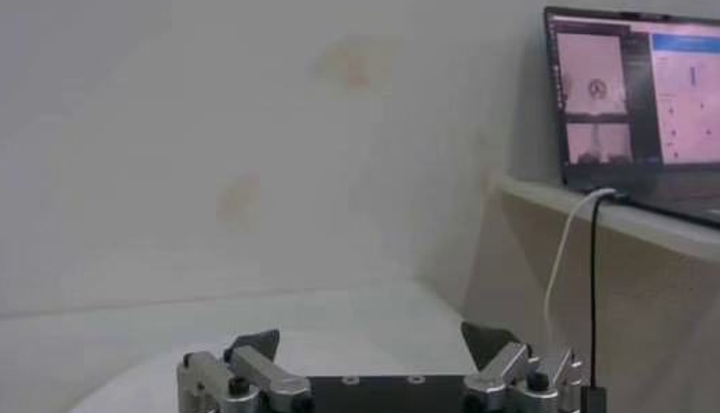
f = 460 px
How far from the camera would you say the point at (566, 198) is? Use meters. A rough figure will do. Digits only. 0.58
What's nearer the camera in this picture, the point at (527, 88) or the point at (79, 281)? point at (79, 281)
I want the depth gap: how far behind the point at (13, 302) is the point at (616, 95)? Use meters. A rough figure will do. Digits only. 0.15
